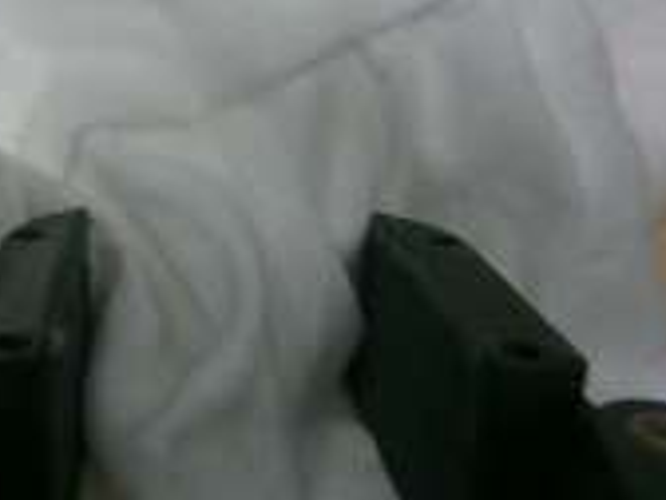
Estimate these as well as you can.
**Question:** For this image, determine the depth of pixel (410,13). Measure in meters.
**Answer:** 0.121 meters.

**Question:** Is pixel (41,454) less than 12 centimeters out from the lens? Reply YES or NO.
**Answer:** YES.

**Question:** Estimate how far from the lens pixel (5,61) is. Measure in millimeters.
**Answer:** 110 millimeters.

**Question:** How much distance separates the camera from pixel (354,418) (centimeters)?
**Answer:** 9.8 centimeters.

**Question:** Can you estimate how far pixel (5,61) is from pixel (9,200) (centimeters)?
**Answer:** 2.2 centimeters.

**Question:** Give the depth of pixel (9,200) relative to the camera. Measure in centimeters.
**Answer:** 10.0 centimeters.

